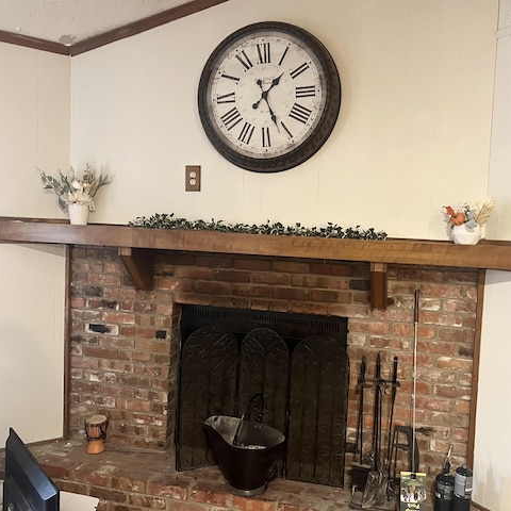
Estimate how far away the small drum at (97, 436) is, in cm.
260.5
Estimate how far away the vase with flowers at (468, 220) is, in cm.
201.6
